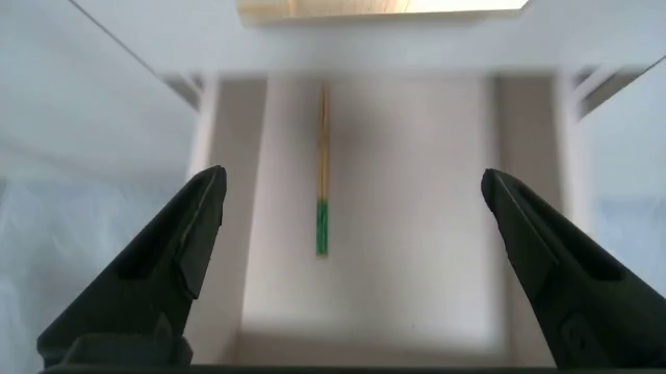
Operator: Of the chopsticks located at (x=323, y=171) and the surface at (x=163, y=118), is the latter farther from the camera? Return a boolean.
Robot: false
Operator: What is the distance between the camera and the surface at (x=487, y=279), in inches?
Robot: 16.0
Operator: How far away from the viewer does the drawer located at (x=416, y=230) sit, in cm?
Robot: 43.1
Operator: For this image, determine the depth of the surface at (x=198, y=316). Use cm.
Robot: 33.3
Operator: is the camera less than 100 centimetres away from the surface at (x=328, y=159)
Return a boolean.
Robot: true
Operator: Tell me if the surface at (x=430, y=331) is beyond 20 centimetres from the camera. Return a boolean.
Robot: true
